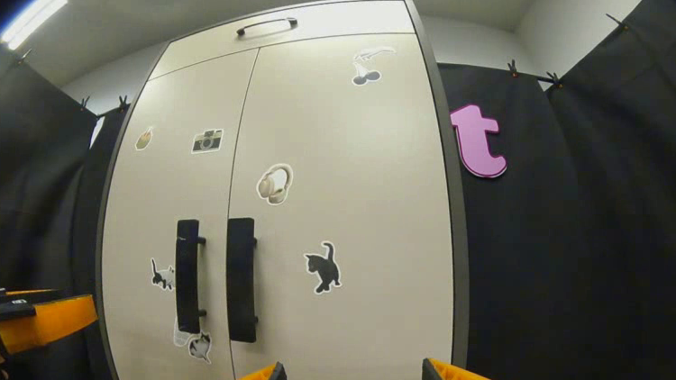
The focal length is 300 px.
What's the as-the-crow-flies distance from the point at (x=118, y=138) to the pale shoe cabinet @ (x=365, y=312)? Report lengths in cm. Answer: approx. 49.4 centimetres
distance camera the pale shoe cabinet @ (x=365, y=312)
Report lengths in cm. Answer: approx. 26.2 centimetres
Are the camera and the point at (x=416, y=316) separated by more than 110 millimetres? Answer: yep
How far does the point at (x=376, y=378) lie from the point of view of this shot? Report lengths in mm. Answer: approx. 236 millimetres
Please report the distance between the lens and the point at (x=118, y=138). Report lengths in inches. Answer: approx. 15.1 inches
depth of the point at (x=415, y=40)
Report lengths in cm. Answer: approx. 37.3 centimetres
